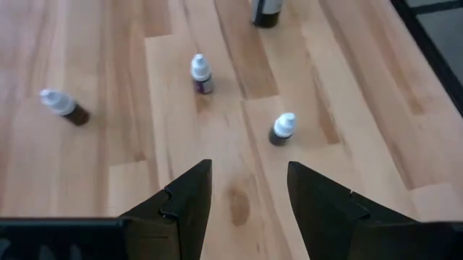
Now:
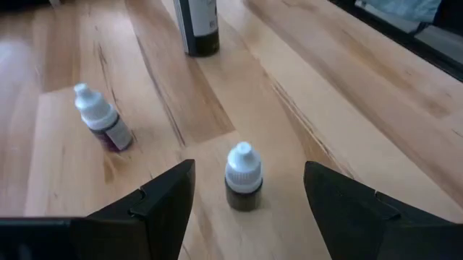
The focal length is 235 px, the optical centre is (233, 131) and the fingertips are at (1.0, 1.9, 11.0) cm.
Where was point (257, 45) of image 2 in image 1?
[307, 23]
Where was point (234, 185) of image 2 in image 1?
[277, 132]
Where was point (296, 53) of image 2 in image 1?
[335, 39]
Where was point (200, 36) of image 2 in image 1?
[267, 14]
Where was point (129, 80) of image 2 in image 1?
[207, 36]
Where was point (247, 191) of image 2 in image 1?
[284, 136]
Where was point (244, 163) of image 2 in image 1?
[288, 123]
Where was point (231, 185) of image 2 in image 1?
[275, 132]
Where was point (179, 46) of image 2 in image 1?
[246, 13]
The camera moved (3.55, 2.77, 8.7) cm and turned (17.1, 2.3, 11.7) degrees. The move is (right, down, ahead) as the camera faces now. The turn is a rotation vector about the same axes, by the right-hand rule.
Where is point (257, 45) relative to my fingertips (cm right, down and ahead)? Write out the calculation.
In image 1: (307, 23)
Lens distortion: small
Without the rotation = (307, 23) rotated by (-17.1, -2.3, -11.7) degrees = (276, 90)
Parallax in y = 90 - 45 = 45 px
Pixels from centre = 90 - 131 = -41 px
Depth = (focal length * move down - pixels from centre * move ahead) / parallax = (235 * 2.77 - (-41) * 8.7) / 45 = (650.95 - (-356.7)) / 45 = 1007.65 / 45 = 22.4 cm
Right of the camera ~ 2.4 cm
Down from the camera ~ -8.3 cm
Offset = (right, down, depth) - fingertips = (2.4, -8.3, 22.4) - (1.0, 1.9, 11.0) = (1.4, -10.2, 11.4) cm
Between the fingers? no
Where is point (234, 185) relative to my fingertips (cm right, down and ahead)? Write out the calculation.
In image 1: (277, 132)
Lens distortion: small
Without the rotation = (277, 132) rotated by (-17.1, -2.3, -11.7) degrees = (276, 195)
Parallax in x = 276 - 234 = 42 px
Pixels from centre = 276 - 233 = 43 px
Depth = (focal length * move right - pixels from centre * move ahead) / parallax = (235 * 3.55 - 43 * 8.7) / 42 = (834.25 - 374.1) / 42 = 460.15 / 42 = 11.0 cm
Right of the camera = (x - centre x) * depth / focal length = (234 - 233) * 11.0 / 235 = 0.0 cm
Down from the camera = (y - centre y) * depth / focal length = (185 - 131) * 11.0 / 235 = 2.5 cm
Offset = (right, down, depth) - fingertips = (0.0, 2.5, 11.0) - (1.0, 1.9, 11.0) = (-1.0, 0.6, 0.0) cm
Between the fingers? yes
